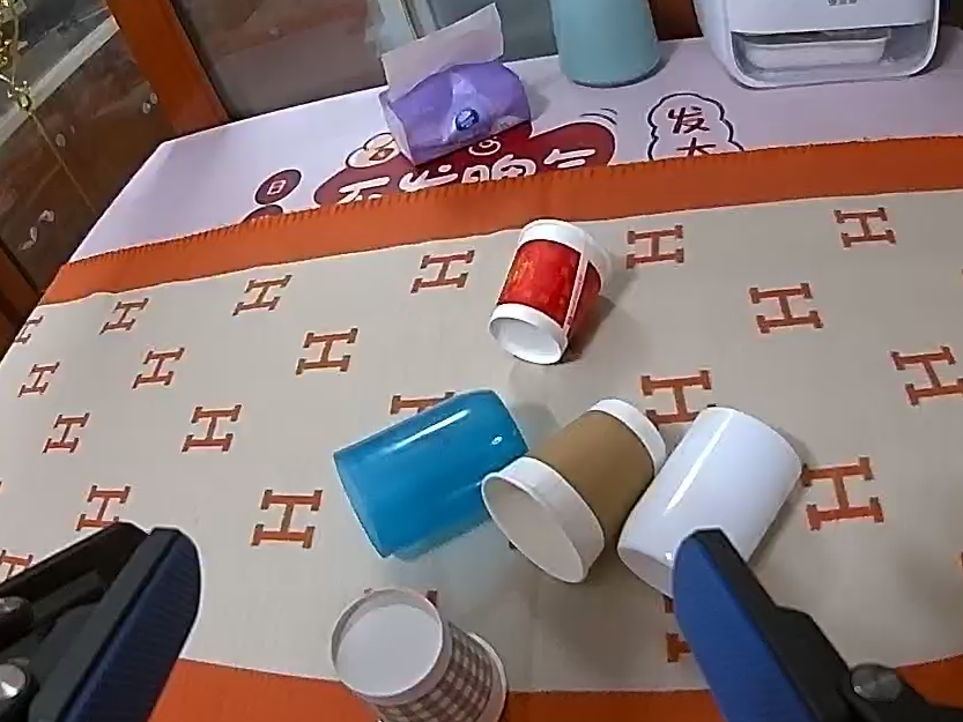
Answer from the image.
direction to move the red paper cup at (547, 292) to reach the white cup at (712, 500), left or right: right
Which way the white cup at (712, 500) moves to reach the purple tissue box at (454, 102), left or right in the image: left.
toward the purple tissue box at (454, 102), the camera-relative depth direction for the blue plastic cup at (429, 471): farther
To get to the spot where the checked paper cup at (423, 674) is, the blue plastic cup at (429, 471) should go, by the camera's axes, 0.2 cm left, 6.7 cm down and 11.1 cm back.
